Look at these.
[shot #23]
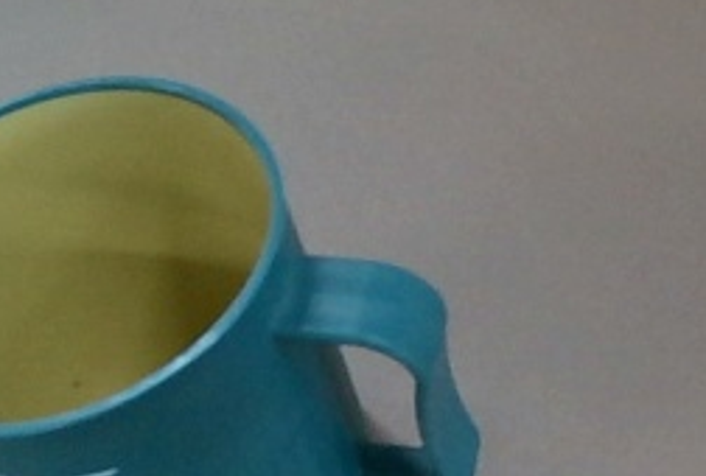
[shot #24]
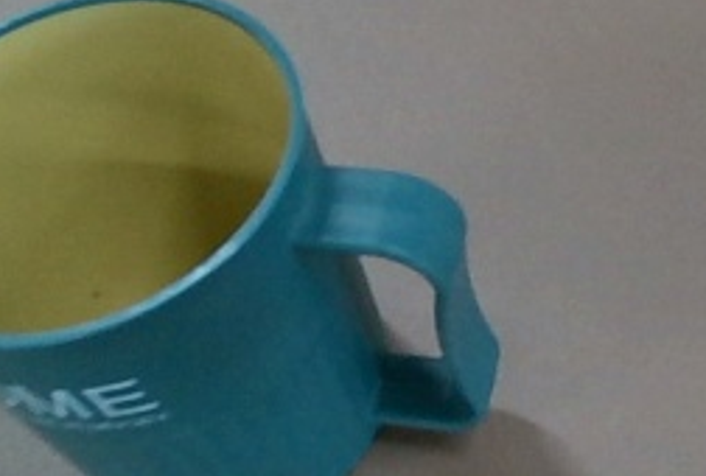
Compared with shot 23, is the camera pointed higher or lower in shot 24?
Lower
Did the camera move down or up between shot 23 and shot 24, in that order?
Down
